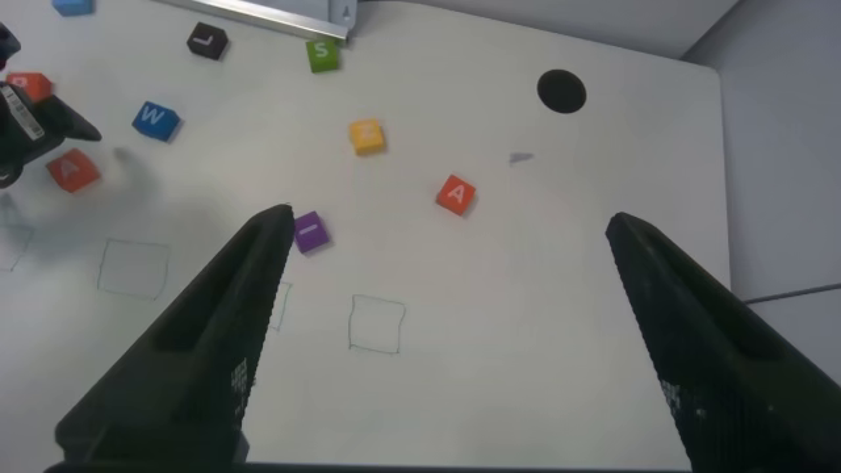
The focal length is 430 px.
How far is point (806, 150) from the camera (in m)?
0.41
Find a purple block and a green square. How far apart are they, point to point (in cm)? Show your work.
Purple block: at (310, 234), depth ~ 40.0 cm
Green square: at (322, 51), depth ~ 45.4 cm
Offset across the image ~ 19.6 cm
Depth offset = 45.4 - 40.0 = 5.4 cm
Straight-line distance = sqrt(offset across the image**2 + depth offset**2) = sqrt(19.6**2 + 5.4**2) = 20.3 cm
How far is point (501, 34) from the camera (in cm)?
50.7
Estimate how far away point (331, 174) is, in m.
0.43
